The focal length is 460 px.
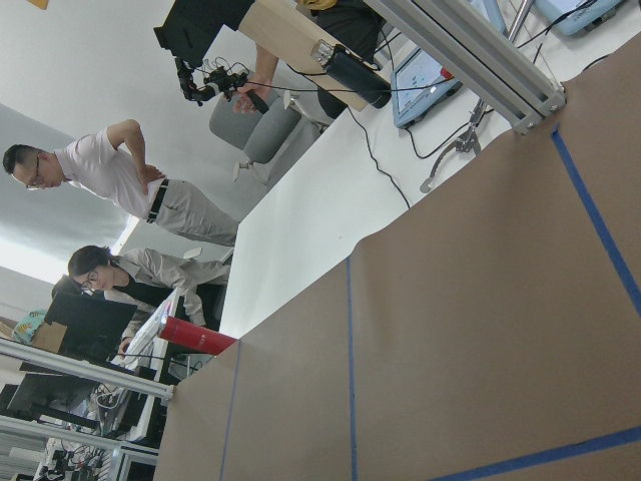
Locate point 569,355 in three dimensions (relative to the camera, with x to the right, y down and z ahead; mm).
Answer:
(236, 111, 441)

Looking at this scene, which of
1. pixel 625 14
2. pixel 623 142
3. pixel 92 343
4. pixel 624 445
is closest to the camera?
pixel 624 445

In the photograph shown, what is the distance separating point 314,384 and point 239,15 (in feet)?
2.865

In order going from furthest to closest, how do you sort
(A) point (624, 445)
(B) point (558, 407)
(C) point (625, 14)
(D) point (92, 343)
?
(D) point (92, 343) → (C) point (625, 14) → (B) point (558, 407) → (A) point (624, 445)

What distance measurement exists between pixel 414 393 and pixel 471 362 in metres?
0.092

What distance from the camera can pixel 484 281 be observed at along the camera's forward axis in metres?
0.562

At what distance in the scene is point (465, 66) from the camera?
527 millimetres

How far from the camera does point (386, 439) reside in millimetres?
589

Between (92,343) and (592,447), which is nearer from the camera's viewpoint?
(592,447)

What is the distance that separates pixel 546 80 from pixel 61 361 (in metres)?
1.215

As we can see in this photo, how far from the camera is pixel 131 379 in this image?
1.270 metres

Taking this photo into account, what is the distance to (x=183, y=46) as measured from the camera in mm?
1174

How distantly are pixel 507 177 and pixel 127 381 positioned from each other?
111.4cm

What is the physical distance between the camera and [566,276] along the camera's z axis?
476mm

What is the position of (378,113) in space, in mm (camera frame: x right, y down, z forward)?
(148, -328, 1213)

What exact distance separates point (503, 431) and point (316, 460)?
32.0 cm

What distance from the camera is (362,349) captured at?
702mm

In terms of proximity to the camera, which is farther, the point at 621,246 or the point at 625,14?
the point at 625,14

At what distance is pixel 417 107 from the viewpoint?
39.47 inches

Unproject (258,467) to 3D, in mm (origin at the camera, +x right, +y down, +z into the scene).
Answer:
(-109, 398, 805)

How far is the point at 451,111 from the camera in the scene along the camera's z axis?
94.4cm

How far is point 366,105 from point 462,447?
3.230ft

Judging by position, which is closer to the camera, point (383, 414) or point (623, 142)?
point (623, 142)
